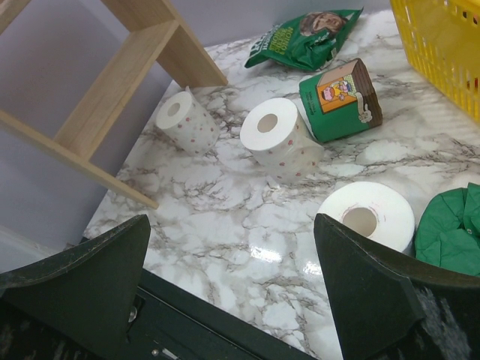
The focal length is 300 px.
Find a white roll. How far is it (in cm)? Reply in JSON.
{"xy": [182, 118], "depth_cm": 63.5}
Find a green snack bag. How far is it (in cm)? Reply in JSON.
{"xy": [305, 43], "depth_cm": 65.3}
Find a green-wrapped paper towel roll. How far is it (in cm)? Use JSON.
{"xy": [447, 240], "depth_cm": 28.2}
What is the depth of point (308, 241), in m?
0.478
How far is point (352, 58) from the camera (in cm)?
62.6
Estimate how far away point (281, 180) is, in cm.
54.7
